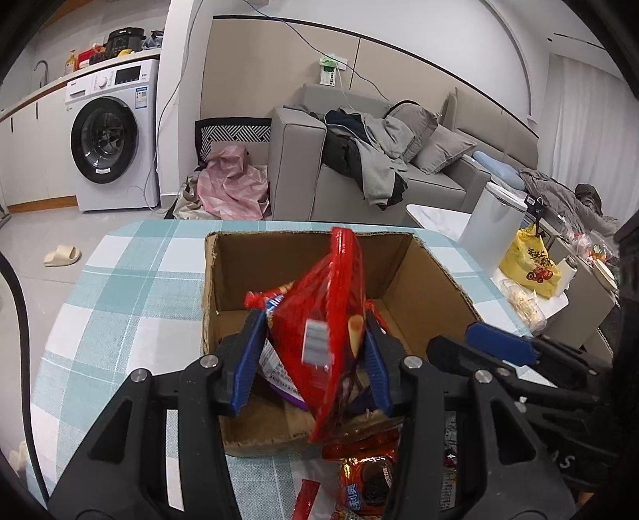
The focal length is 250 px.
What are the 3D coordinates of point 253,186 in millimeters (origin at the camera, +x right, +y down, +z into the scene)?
(-377, -408, 1501)

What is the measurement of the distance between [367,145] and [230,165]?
964mm

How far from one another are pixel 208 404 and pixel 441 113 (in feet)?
9.15

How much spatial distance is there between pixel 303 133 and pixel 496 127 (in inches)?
105.10

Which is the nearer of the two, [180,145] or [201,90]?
[180,145]

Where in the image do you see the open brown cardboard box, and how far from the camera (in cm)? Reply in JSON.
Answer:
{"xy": [423, 280], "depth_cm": 26.4}

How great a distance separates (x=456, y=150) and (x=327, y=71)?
3.946ft

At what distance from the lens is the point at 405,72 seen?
1.70 metres

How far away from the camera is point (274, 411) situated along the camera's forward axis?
0.636 ft

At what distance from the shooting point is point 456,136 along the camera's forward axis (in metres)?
1.59

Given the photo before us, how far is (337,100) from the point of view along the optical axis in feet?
5.41

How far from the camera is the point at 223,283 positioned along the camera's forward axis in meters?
0.24

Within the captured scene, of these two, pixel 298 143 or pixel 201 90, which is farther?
pixel 201 90

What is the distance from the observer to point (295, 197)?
44.49 inches

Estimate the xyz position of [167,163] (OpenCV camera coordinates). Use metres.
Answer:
(-0.759, -0.449, 1.058)

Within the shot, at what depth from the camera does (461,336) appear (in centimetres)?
20.4

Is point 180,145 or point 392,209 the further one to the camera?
point 392,209

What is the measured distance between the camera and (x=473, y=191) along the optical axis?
156.7cm
